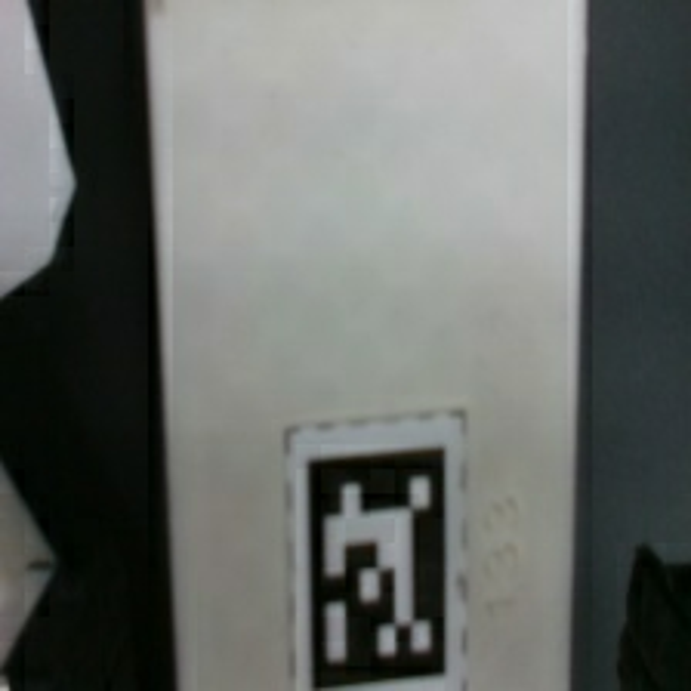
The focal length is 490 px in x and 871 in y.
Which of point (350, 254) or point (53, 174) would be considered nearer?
point (350, 254)

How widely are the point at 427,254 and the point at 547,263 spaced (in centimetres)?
1.7

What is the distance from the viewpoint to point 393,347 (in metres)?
0.07

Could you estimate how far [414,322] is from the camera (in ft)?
0.23

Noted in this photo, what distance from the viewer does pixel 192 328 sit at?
0.223 feet

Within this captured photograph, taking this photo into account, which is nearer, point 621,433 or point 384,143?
point 384,143

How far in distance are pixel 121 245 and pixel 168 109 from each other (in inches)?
1.49

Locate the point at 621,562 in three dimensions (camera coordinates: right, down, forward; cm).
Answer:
(6.0, 2.8, 10.8)

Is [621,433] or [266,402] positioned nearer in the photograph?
[266,402]

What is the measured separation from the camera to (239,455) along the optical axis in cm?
7.0

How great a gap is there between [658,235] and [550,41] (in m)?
0.05

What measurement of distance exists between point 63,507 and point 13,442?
0.47 inches

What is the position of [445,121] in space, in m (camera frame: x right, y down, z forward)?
(0.013, -0.017, 0.068)

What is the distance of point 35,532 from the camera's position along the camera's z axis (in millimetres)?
98

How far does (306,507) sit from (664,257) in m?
0.08

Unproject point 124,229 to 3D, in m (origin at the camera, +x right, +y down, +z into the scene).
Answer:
(-0.044, -0.012, 0.096)

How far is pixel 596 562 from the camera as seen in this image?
108mm

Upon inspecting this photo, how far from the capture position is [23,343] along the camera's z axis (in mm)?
96

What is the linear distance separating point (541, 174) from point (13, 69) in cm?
9.5

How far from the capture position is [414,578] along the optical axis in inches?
2.86

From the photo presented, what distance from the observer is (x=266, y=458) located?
2.76 inches
